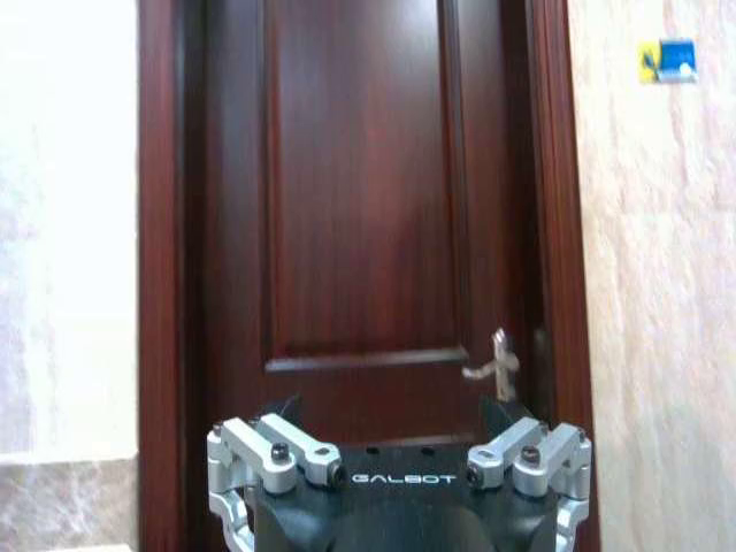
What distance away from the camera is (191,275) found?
713 millimetres

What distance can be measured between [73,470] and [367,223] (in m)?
0.640

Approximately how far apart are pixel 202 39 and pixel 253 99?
5.37 inches

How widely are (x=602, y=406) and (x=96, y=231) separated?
98.6cm

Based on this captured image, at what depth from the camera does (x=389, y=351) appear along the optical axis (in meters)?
0.799

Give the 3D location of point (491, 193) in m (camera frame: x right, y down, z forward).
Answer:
(0.267, -0.143, 0.834)

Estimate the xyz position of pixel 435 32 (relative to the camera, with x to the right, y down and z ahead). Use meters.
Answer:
(0.144, -0.422, 0.852)

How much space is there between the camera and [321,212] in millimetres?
808

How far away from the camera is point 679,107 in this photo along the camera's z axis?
30.19 inches

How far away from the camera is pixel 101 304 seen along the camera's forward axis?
0.681m

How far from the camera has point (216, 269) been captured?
2.567 feet

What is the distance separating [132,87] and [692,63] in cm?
112.6

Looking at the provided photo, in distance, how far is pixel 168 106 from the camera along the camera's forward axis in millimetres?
684

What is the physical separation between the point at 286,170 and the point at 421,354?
16.34 inches

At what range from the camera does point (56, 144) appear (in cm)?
70.0

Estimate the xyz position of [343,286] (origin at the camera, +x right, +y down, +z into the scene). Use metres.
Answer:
(-0.062, 0.012, 0.801)

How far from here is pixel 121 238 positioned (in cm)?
68.9

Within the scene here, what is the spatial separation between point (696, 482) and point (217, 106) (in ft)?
3.700
